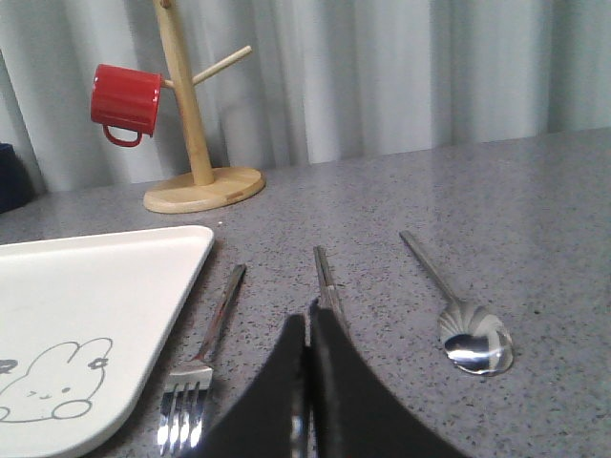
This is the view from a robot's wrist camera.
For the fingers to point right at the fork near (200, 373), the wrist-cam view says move down.
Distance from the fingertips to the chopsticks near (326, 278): 233 millimeters.
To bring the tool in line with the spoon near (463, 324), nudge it right.
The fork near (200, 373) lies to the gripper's left.
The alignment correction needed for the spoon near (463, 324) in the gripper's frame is 87 millimeters right and 79 millimeters down.
